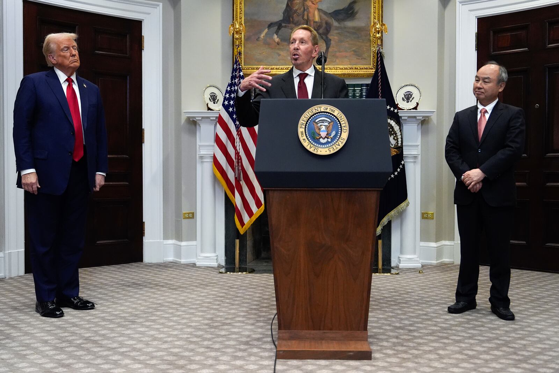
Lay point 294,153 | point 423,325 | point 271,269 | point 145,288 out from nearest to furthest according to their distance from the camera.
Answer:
point 294,153 → point 423,325 → point 145,288 → point 271,269

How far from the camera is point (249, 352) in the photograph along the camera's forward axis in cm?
295

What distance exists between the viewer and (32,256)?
3.89 m

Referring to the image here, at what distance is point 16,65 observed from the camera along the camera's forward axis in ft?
17.4

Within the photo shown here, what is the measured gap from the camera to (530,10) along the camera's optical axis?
5.73m

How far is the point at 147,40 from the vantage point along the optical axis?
20.4 ft

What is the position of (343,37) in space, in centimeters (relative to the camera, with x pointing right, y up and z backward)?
(71, 164, -616)

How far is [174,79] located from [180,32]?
20.1 inches

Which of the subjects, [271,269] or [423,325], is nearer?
[423,325]

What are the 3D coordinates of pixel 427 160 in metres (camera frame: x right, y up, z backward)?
(1.62, 0.28, -6.15)

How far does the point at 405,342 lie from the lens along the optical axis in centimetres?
314

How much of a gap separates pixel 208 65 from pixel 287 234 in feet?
12.8

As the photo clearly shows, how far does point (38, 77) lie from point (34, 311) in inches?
63.9

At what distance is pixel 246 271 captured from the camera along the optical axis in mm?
5684

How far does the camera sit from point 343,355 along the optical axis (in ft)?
9.07

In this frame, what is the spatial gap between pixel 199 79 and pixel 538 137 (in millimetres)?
3611

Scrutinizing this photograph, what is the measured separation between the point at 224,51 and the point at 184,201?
1722 mm

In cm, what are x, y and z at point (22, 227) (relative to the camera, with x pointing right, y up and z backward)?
(-248, -39, -541)

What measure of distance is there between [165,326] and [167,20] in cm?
392

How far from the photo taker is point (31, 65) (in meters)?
5.43

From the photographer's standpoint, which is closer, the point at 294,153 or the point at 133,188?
the point at 294,153

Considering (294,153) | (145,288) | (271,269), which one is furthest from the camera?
(271,269)

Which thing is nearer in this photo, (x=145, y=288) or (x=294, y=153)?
(x=294, y=153)
